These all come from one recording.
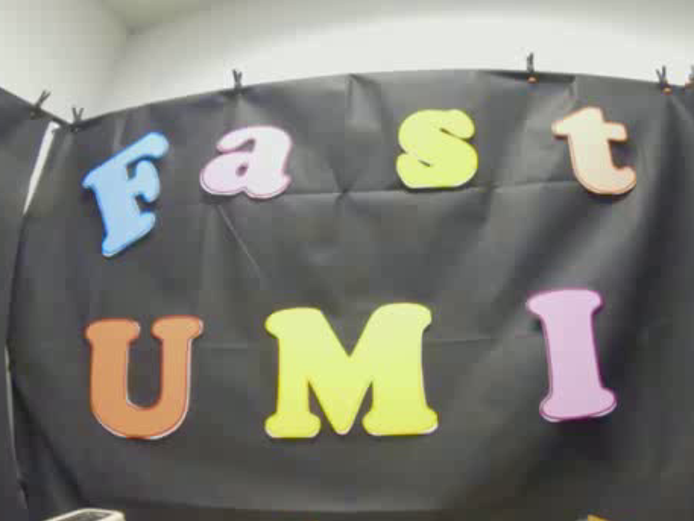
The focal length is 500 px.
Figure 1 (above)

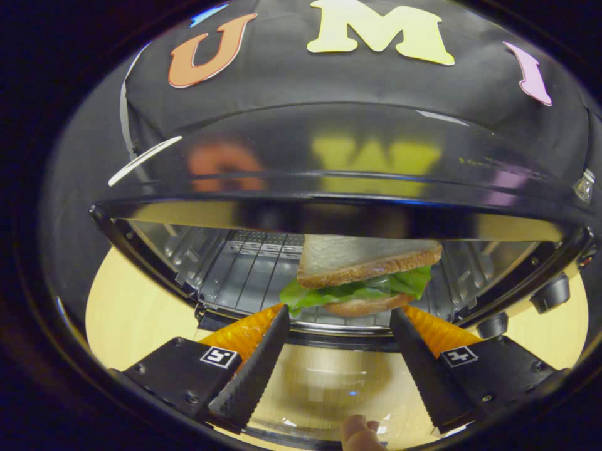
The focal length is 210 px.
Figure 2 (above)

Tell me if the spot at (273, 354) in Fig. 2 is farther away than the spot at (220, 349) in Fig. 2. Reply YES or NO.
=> YES
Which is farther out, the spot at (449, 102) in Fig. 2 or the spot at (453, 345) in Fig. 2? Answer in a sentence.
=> The spot at (449, 102) in Fig. 2, it's more distant.
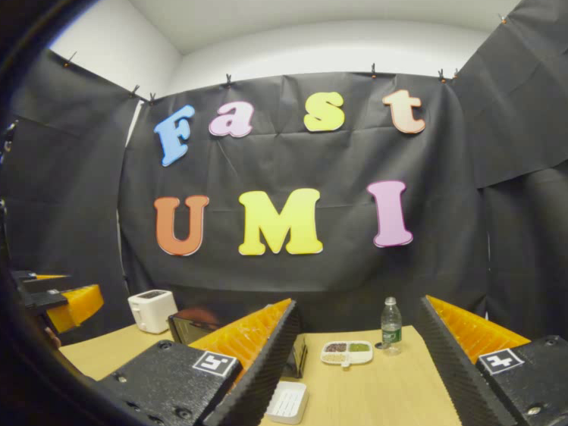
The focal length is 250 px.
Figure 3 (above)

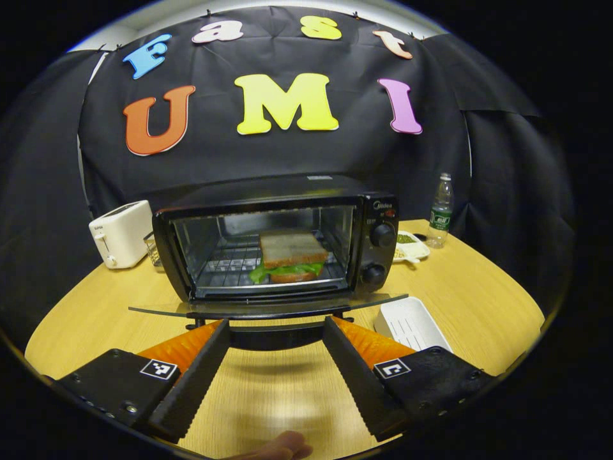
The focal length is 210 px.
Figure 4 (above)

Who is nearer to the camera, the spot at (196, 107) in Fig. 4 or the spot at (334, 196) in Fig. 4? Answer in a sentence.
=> The spot at (334, 196) in Fig. 4 is nearer.
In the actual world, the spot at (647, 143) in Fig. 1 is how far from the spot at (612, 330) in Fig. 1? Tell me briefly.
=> Somewhere around 58.0 cm.
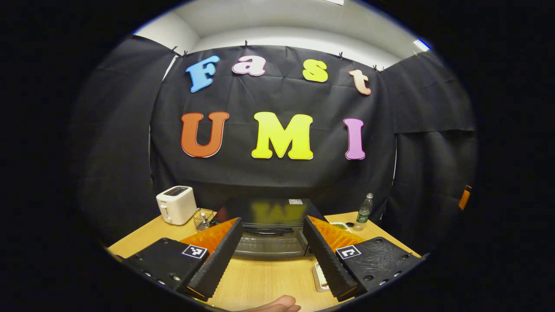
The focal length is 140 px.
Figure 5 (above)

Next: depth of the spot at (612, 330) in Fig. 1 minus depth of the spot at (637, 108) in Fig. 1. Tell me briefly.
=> -22.2 cm, approximately.
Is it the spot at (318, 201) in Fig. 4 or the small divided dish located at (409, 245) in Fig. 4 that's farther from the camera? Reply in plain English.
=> The small divided dish located at (409, 245) in Fig. 4, I'd say.
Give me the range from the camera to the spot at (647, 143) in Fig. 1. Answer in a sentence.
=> It's about 104.2 cm away.
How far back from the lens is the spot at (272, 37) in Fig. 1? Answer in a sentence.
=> I'd estimate 173.6 cm.
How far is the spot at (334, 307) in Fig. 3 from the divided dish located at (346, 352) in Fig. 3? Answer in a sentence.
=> They're about 28.4 cm apart.
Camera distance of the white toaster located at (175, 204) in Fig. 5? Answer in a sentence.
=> The camera is 44.9 cm from the white toaster located at (175, 204) in Fig. 5.
